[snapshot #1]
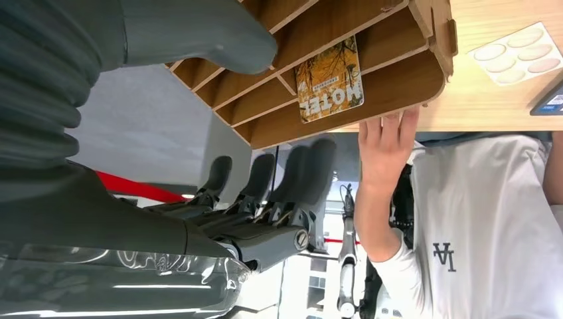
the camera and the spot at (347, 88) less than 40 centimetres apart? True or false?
True.
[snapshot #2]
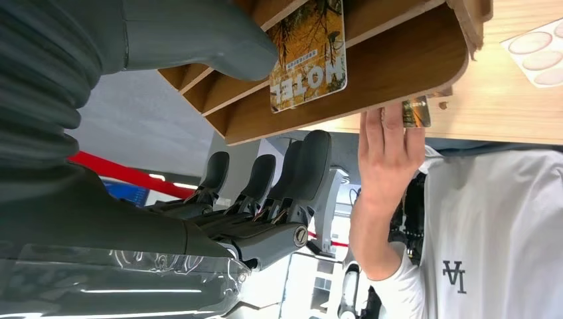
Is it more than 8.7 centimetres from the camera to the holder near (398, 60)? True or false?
True.
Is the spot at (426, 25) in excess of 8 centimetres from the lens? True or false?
True.
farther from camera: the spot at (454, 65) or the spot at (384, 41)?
The spot at (384, 41).
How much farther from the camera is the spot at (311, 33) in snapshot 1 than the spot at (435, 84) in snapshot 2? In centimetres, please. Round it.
6 centimetres.
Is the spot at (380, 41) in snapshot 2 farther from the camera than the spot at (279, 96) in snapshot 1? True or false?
False.
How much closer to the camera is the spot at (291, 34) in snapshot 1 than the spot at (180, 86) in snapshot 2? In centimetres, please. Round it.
3 centimetres.
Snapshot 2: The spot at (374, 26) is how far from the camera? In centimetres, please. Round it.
Roughly 12 centimetres.
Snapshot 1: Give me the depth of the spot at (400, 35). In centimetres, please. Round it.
Roughly 16 centimetres.
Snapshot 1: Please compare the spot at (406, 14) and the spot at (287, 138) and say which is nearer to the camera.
The spot at (406, 14).
